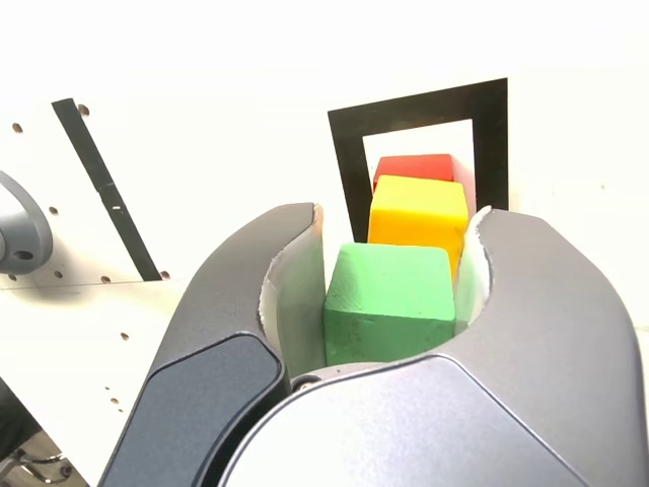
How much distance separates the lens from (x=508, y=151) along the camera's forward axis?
0.220 m

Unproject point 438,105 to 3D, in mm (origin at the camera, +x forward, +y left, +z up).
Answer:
(217, -64, 76)

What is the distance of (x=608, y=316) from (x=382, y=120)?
182 mm

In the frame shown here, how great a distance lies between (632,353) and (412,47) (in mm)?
189

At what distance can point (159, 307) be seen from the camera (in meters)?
0.352

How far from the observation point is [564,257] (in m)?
0.078

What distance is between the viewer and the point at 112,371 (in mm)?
420

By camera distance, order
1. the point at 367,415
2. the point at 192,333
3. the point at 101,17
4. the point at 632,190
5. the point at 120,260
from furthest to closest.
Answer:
the point at 120,260, the point at 101,17, the point at 632,190, the point at 192,333, the point at 367,415

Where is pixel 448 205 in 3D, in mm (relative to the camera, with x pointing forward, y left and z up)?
(172, -55, 17)

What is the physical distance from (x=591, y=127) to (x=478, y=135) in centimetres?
5.6

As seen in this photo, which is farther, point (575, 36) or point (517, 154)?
point (517, 154)

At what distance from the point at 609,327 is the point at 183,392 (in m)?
0.071

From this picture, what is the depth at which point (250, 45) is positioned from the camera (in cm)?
22.4

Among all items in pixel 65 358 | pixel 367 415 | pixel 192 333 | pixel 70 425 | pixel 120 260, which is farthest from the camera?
pixel 70 425

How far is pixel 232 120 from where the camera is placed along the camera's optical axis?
9.78 inches

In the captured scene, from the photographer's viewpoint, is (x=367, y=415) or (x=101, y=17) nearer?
(x=367, y=415)

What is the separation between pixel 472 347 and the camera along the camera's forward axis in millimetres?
62

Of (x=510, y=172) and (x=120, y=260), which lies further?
(x=120, y=260)

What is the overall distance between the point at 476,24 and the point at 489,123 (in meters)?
0.050

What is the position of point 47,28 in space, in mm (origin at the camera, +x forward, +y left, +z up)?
(247, 173, 135)

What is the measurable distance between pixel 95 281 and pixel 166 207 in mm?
122

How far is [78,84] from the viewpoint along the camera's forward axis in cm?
26.1

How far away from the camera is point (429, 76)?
0.211 meters
